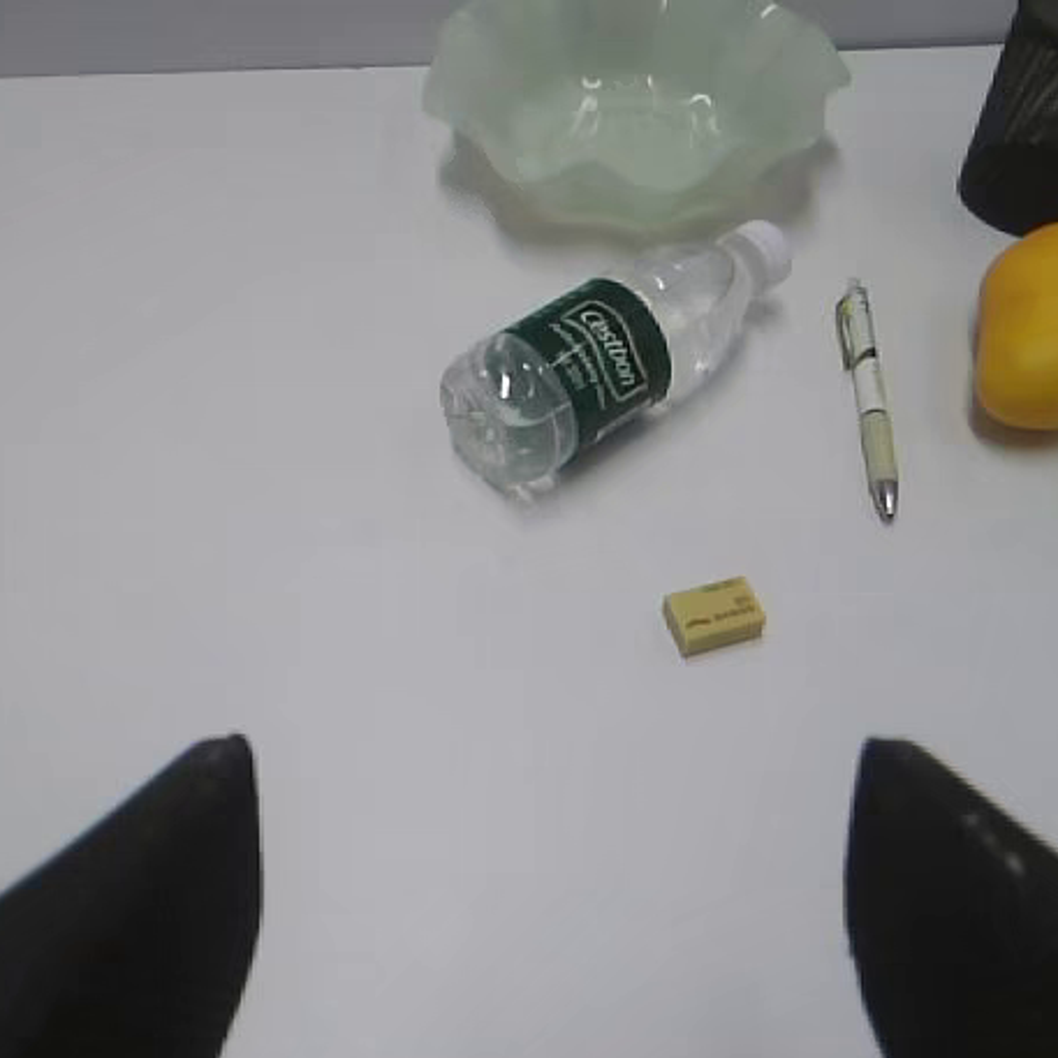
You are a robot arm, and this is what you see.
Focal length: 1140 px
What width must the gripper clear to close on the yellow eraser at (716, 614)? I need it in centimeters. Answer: 2.2 centimeters.
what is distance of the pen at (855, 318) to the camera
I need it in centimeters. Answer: 52.1 centimeters.
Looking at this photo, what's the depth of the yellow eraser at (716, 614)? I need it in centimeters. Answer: 41.1 centimeters.
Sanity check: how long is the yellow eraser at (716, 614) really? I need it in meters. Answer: 0.033 meters.
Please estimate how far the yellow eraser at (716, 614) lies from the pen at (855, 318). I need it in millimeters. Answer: 186 millimeters.
